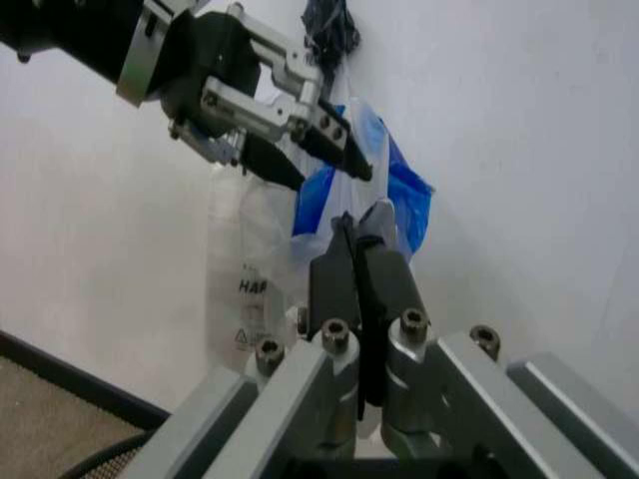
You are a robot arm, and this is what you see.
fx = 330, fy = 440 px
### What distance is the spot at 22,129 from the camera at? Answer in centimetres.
66.5 cm

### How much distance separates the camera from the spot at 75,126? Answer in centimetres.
61.8 cm

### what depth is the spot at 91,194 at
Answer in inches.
24.7 in

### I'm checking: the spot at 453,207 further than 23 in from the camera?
No

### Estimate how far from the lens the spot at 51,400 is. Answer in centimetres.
69.4 cm

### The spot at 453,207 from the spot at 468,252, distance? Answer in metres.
0.050 m

